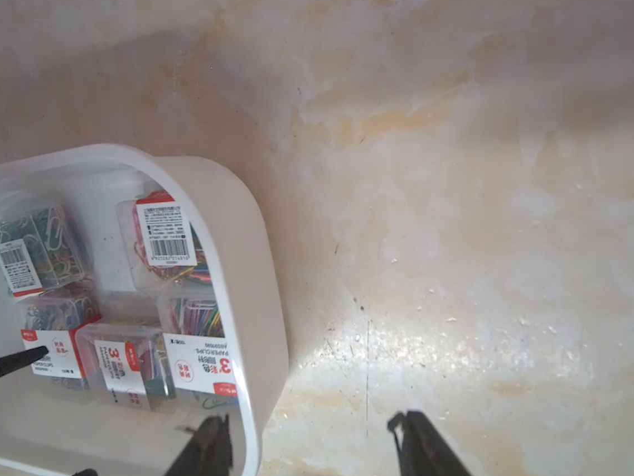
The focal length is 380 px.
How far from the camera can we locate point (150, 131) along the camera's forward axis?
0.216m

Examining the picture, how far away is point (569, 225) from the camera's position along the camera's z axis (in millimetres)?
159

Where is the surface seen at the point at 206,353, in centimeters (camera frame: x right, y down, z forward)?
(-6.1, 5.9, 20.6)

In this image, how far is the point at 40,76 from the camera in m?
0.233

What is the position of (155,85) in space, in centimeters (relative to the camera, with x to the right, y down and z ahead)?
(-9.0, -8.0, 20.7)

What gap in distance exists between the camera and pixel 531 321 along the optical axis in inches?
6.84

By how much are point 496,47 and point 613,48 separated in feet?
0.131

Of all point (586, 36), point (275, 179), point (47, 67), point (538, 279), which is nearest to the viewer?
point (586, 36)

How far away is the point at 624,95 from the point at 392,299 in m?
0.122

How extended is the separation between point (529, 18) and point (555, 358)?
5.38 inches

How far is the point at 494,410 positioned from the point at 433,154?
12.2 centimetres

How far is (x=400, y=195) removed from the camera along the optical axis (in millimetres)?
178

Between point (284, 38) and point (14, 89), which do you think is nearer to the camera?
point (284, 38)

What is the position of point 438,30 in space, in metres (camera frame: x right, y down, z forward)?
(0.051, -0.081, 0.157)

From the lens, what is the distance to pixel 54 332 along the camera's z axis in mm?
249

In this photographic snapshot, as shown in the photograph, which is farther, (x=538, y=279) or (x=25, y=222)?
(x=25, y=222)

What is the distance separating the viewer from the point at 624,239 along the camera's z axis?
15.4 cm

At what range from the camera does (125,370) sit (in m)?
0.234

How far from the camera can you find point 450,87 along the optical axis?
161 millimetres

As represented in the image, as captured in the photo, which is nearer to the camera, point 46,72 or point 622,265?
point 622,265

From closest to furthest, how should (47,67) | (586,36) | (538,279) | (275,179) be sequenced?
1. (586,36)
2. (538,279)
3. (275,179)
4. (47,67)

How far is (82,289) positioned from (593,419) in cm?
30.7

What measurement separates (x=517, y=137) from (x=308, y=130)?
92mm
